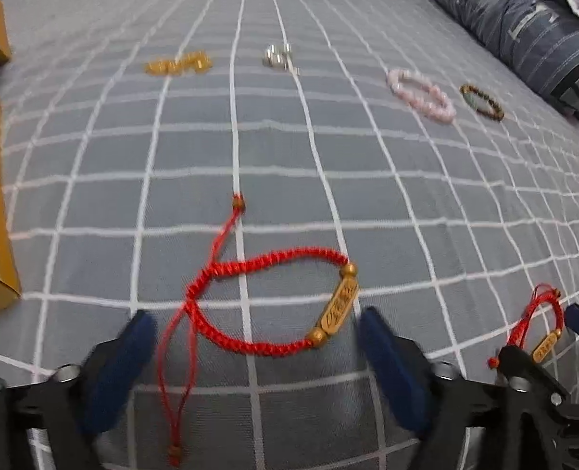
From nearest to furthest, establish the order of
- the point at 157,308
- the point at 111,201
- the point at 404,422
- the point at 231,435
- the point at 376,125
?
the point at 404,422, the point at 231,435, the point at 157,308, the point at 111,201, the point at 376,125

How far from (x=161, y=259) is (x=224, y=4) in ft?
1.34

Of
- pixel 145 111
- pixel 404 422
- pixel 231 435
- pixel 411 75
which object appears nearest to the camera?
pixel 404 422

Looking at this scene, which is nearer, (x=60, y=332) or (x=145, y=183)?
(x=60, y=332)

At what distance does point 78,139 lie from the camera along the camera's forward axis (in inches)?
6.05

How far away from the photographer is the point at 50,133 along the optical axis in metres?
0.15

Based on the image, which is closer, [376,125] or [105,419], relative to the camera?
[105,419]

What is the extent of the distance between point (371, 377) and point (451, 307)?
6.2 centimetres

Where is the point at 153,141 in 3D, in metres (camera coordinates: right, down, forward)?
(-0.082, -0.058, 0.161)

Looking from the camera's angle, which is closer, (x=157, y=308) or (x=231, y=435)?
(x=231, y=435)

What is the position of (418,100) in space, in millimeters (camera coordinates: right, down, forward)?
(116, -117, 223)

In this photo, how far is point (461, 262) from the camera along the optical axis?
6.16 inches

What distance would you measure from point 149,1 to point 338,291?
526 mm

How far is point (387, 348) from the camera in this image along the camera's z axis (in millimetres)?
89

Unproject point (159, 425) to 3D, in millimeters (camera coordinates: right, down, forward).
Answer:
(-48, 74, 89)

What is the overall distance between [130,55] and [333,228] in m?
0.25

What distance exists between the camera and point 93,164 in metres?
0.15

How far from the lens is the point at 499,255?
0.551 ft

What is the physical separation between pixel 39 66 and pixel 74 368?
35.1cm

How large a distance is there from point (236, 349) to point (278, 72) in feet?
0.69

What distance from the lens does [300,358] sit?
0.11 metres

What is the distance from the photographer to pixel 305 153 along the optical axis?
175 millimetres

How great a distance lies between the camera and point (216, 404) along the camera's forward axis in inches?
3.85
